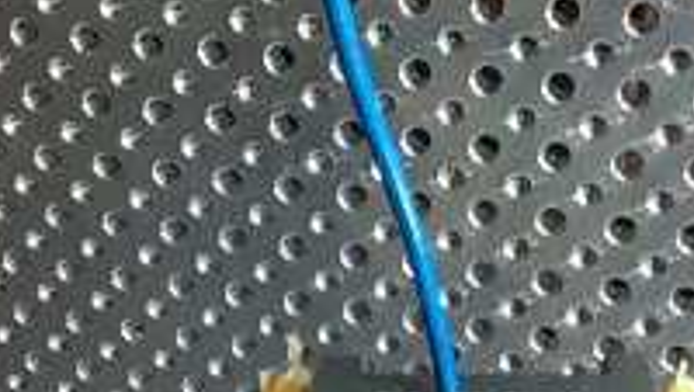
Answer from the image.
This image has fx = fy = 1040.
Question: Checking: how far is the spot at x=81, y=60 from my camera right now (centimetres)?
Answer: 32.5 centimetres

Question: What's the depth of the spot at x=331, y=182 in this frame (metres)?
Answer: 0.313 metres

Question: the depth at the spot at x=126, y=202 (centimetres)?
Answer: 34.2 centimetres

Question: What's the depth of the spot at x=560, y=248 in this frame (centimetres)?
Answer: 29.7 centimetres

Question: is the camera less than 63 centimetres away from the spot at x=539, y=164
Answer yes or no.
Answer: yes

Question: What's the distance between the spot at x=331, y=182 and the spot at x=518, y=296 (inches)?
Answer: 2.6 inches

